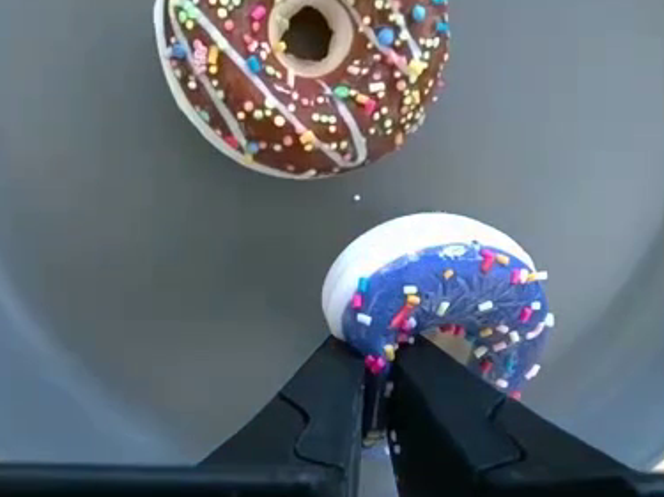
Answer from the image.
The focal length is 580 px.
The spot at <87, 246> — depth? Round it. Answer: 4 in
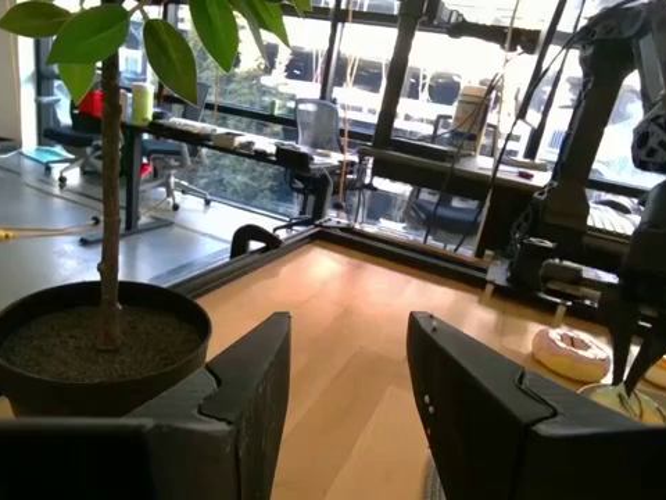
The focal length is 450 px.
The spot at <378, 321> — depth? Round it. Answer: 22 in
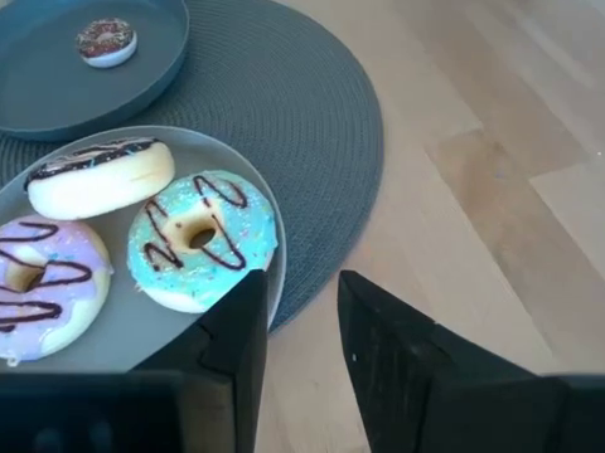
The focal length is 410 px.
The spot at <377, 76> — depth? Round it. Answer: 12 in
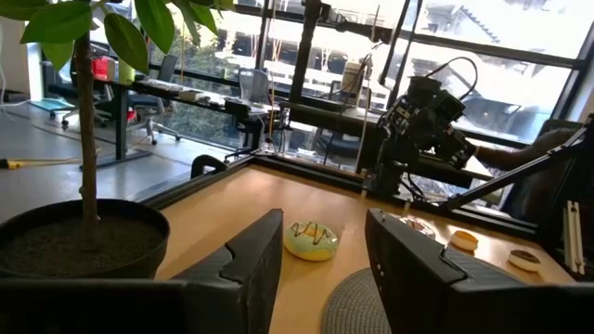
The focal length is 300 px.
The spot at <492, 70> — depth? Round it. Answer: 125 in
